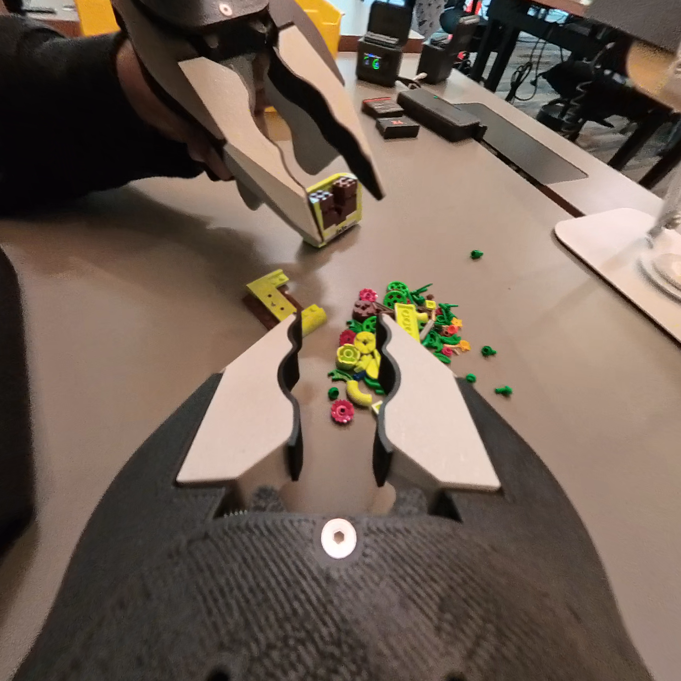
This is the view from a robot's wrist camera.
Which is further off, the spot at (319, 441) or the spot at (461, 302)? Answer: the spot at (461, 302)
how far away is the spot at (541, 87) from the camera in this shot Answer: 2.832 metres
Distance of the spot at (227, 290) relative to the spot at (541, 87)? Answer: 4.149 metres
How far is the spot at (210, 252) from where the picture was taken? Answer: 0.251 metres
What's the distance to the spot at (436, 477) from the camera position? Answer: 0.063 metres
